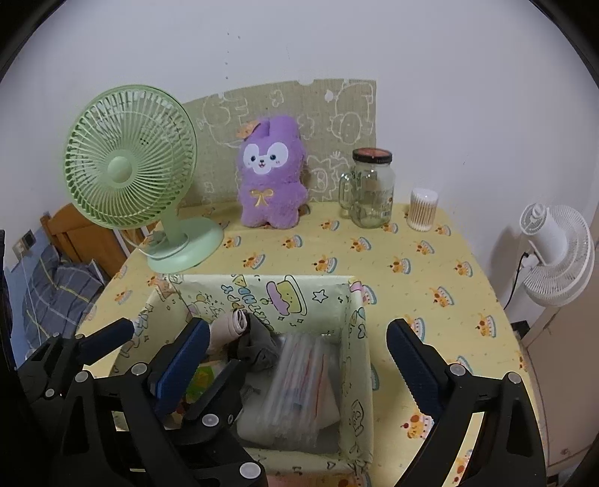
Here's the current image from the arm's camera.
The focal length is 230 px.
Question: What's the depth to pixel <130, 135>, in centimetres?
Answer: 20.5 cm

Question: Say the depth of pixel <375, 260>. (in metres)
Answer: 0.350 m

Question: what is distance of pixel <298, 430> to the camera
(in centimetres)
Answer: 13.8 cm

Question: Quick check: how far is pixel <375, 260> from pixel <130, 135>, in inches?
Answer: 15.6 in

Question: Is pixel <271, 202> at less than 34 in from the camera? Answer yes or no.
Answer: Yes

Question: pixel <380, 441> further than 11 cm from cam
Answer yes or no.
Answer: Yes

